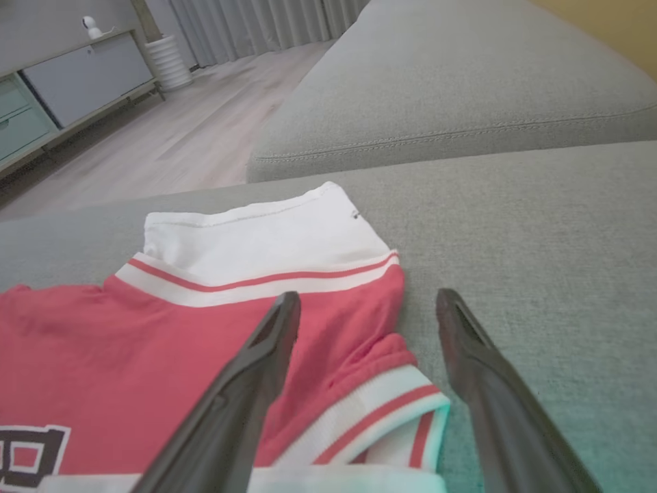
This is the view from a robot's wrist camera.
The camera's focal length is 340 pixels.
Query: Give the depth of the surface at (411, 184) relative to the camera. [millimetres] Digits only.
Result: 238
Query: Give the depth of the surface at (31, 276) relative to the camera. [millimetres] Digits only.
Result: 263
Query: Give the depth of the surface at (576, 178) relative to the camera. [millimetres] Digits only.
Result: 197
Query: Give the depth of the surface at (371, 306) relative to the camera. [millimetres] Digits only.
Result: 134
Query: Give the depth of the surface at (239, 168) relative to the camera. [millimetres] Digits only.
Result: 1357
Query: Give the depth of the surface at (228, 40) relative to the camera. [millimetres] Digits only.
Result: 3430
